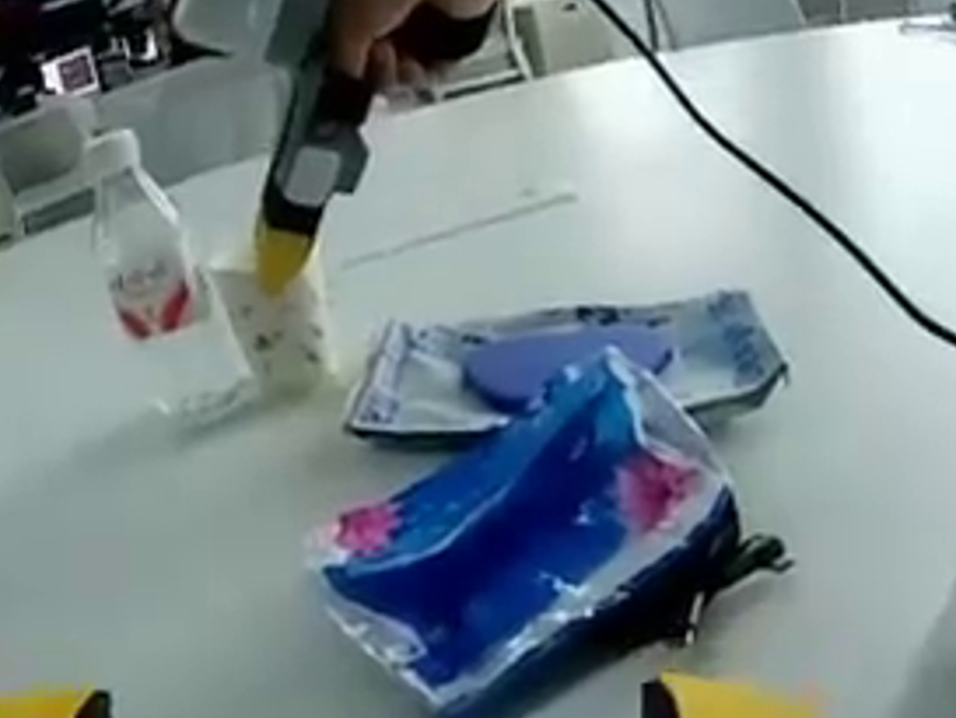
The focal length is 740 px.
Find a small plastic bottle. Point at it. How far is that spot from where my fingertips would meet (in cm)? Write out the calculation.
Where the fingertips would meet: pixel (362, 653), depth ≈ 12.4 cm
Small plastic bottle: pixel (162, 295), depth ≈ 39.2 cm
Ahead = object depth - fingertip depth = 39.2 - 12.4 = 26.8 cm
Right of the fingertips ≈ -11.4 cm
Down from the fingertips ≈ -9.0 cm
Straight-line distance = sqrt(ahead^2 + right^2 + down^2) = sqrt(26.8^2 + (-11.4)^2 + (-9.0)^2) = 30.5 cm
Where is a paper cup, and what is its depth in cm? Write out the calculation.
Pixel: (288, 341)
Edges: (237, 336), (323, 308)
Span in the image = sqrt((323 - 237)^2 + (336 - 308)^2) = 90 px
Actual span ≈ 5.2 cm
Depth = focal length * actual span / span in the image = 740 * 5.2 / 90 = 42.8 cm
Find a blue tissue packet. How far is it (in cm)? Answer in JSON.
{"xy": [474, 583], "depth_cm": 24.1}
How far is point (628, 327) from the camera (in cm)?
38.7
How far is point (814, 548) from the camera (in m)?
0.236
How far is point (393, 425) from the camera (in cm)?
36.0
